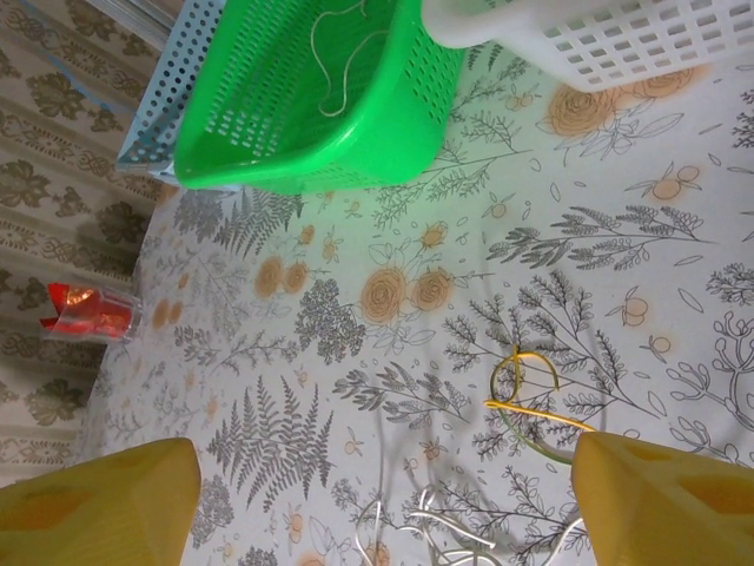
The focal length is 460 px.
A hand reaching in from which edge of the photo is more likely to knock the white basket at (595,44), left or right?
right
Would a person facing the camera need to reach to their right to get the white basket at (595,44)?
no
